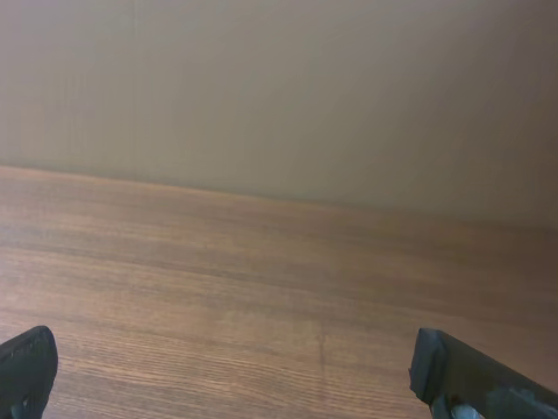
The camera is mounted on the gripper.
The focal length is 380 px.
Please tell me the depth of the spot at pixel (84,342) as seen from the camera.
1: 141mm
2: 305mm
2
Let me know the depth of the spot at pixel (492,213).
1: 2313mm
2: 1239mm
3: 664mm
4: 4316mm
3
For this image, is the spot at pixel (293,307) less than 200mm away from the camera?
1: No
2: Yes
1
